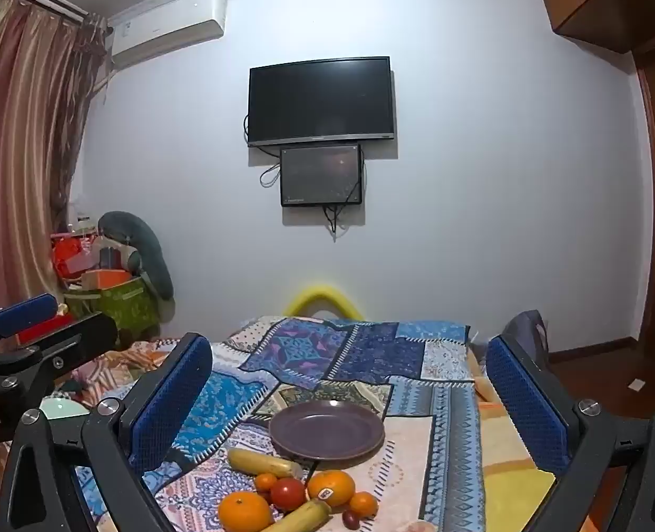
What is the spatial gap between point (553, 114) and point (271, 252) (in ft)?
5.796

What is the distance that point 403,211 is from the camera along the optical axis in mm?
1573

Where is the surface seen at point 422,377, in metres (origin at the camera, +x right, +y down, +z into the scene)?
(0.212, 0.257, 0.692)

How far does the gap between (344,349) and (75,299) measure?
1.546 metres

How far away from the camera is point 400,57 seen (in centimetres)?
142.7

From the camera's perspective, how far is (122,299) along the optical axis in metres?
1.508

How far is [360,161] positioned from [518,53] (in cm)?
115.9

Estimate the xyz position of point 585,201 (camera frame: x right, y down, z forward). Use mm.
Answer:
(1476, -351, 1411)

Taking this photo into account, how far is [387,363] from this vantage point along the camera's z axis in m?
0.755

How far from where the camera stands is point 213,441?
1.624 ft

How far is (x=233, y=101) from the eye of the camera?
158.6 centimetres

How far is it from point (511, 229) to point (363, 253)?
0.802 metres

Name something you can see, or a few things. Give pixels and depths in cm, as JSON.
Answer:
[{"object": "bed", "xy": [455, 441], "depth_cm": 46.4}]

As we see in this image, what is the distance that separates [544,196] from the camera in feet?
4.756

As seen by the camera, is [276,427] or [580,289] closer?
[276,427]

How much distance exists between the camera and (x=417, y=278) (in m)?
1.624

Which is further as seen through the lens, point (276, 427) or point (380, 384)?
point (380, 384)

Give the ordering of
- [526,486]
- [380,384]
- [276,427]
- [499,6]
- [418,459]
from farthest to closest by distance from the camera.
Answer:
[499,6], [380,384], [276,427], [418,459], [526,486]
